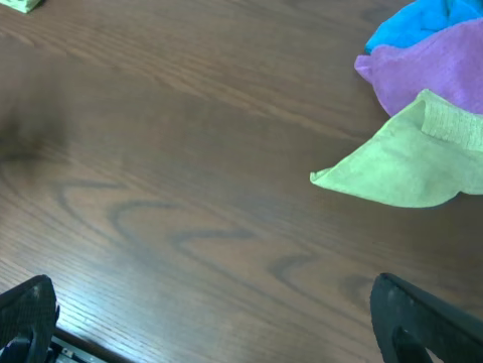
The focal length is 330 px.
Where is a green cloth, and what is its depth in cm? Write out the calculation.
Location: (443, 151)
Endpoints: (420, 207), (429, 91)
Apparent size = √((429 - 420)² + (207 - 91)²) = 116 px
Actual size ≈ 16.3 cm
Distance = focal length × actual size / apparent size = 330 × 16.3 / 116 = 46.4 cm
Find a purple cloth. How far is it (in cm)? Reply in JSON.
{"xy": [454, 65], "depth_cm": 46.3}
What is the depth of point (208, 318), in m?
0.409
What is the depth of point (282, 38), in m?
0.557
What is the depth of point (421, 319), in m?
0.073
